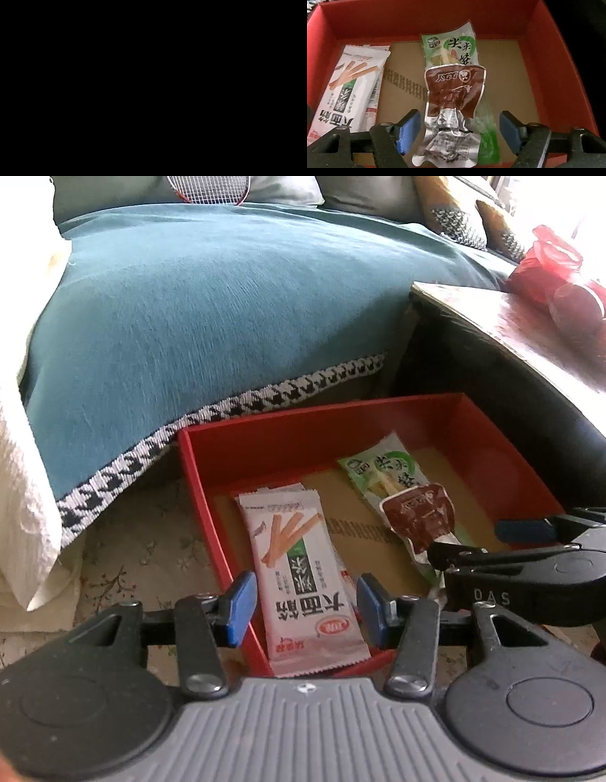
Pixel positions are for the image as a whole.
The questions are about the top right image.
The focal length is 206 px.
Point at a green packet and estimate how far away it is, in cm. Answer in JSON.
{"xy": [450, 46], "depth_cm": 24.4}
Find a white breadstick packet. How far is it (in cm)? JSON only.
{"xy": [352, 87], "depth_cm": 19.8}
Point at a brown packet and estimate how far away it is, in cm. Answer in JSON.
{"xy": [454, 90], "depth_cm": 20.0}
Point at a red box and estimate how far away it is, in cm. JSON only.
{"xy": [566, 74], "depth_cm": 18.6}
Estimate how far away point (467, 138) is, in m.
0.168
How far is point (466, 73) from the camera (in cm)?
21.0
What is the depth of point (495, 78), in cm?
24.3
